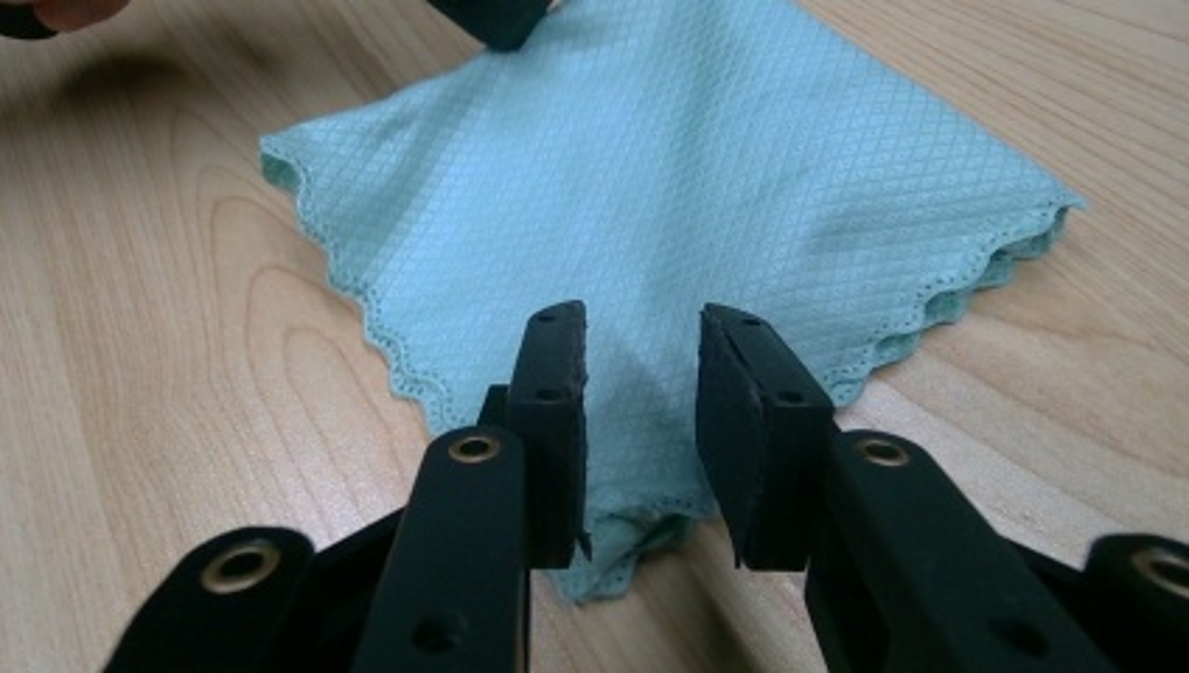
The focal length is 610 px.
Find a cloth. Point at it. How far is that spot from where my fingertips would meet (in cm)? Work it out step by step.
Where the fingertips would meet: at (641, 371), depth ≈ 11.2 cm
Cloth: at (671, 169), depth ≈ 12.3 cm
Forward = object depth - fingertip depth = 12.3 - 11.2 = 1.1 cm
Right of the fingertips ≈ 0.7 cm
Down from the fingertips ≈ -4.0 cm
Total distance = √(forward² + right² + down²) = √(1.1² + 0.7² + (-4.0)²) = 4.2 cm
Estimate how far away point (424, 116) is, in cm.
14.2
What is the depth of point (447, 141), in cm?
14.3
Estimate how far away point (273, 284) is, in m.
0.141
